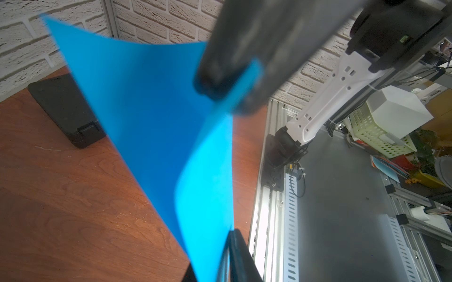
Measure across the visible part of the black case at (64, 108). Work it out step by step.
Actual size ≈ 19.9 cm
Edge pixels: (47, 78), (87, 146)
Apparent size = √((87 − 47)² + (146 − 78)²) = 79 px
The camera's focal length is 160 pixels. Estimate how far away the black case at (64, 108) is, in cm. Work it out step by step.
Depth = focal length × actual size ÷ apparent size = 160 × 19.9 ÷ 79 = 40.3 cm
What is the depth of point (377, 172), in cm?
66.2
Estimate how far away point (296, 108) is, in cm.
71.0
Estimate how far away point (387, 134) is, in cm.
61.9
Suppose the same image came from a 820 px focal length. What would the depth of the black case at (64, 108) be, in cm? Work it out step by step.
Depth = focal length × actual size ÷ apparent size = 820 × 19.9 ÷ 79 = 206.6 cm
